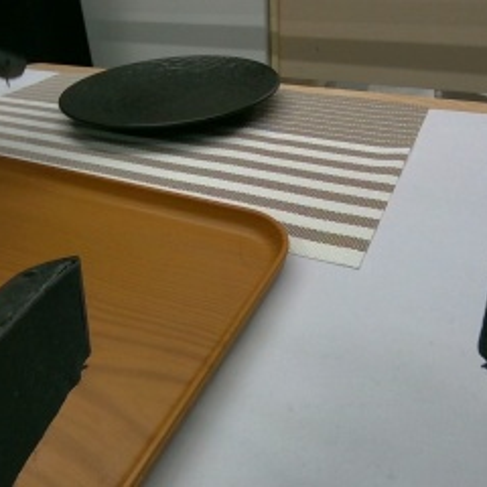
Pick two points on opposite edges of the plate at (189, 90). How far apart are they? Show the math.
Actual size ≈ 20.2 cm
Opposite edges: (59, 103), (279, 81)
Size in the image = √((279 - 59)² + (103 - 81)²) = 221 px
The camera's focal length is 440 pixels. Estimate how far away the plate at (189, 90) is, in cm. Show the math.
Depth = focal length × actual size / size in the image = 440 × 20.2 / 221 = 40.2 cm
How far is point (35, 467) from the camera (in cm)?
14.5
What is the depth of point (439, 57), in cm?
128.9
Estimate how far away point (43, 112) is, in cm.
44.3
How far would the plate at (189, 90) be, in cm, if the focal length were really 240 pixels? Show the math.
Depth = focal length × actual size / size in the image = 240 × 20.2 / 221 = 21.9 cm
